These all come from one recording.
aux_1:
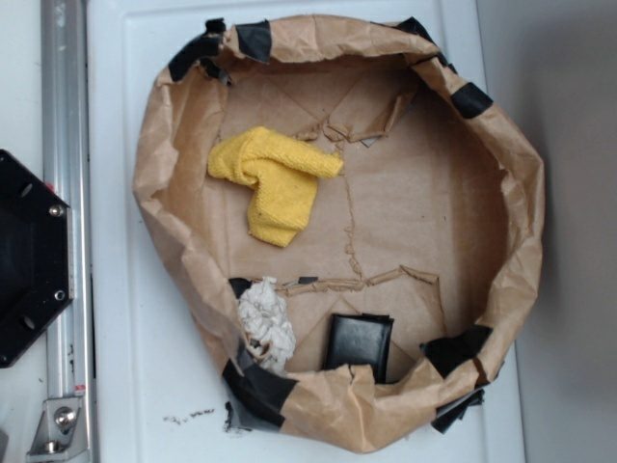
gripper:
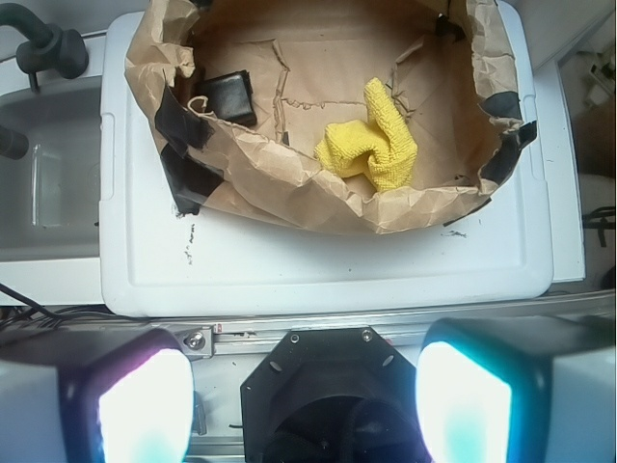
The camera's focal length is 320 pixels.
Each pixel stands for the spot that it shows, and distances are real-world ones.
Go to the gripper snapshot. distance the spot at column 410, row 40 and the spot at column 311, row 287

Taking depth into account, the spot at column 410, row 40 and the spot at column 311, row 287 are 0.248m apart.

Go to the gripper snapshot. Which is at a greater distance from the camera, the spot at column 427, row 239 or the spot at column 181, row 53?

Comparing how far the spot at column 427, row 239 and the spot at column 181, row 53 are from the camera, the farther is the spot at column 427, row 239.

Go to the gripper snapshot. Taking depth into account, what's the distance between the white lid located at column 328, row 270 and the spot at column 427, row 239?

Between the white lid located at column 328, row 270 and the spot at column 427, row 239, the distance is 0.094m.

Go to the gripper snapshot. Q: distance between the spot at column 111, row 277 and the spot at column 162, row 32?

Going straight from the spot at column 111, row 277 to the spot at column 162, row 32 covers 0.213m.

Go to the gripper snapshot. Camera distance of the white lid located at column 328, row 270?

The image puts the white lid located at column 328, row 270 at a depth of 0.285m.

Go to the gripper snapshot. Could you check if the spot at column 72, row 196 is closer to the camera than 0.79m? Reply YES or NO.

YES

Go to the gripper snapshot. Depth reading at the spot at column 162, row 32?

The distance between the lens and the spot at column 162, row 32 is 0.200m.

